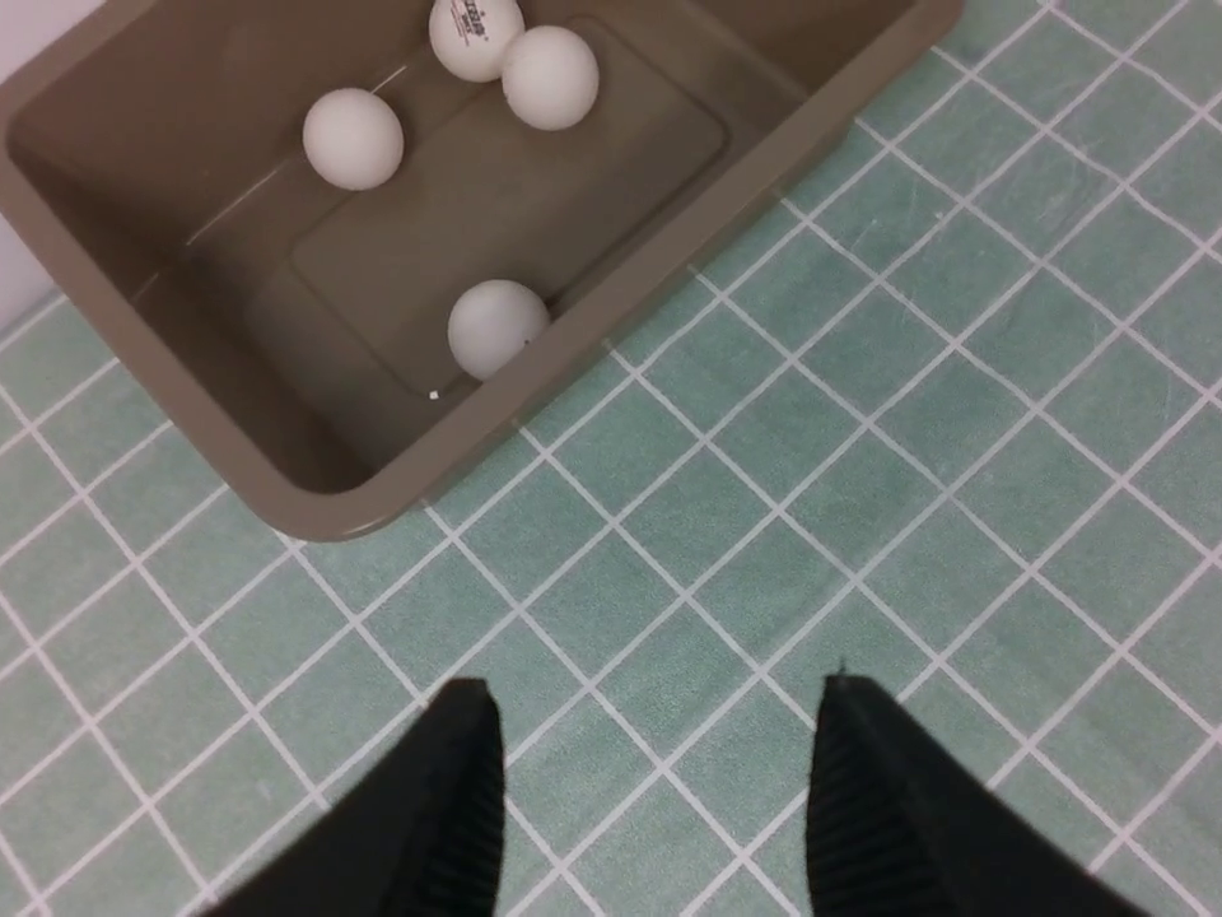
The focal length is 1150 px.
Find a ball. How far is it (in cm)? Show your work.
Location: (349, 131)
Edge pixels: (319, 174), (387, 105)
Span in pixels = sqrt((387 - 319)**2 + (174 - 105)**2) = 97 px
Real span ~ 3.9 cm
Distance from the camera = focal length * real span / span in pixels = 1150 * 3.9 / 97 = 46.2 cm
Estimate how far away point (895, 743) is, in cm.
9.8
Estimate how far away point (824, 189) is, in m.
0.467
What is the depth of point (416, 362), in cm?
45.2
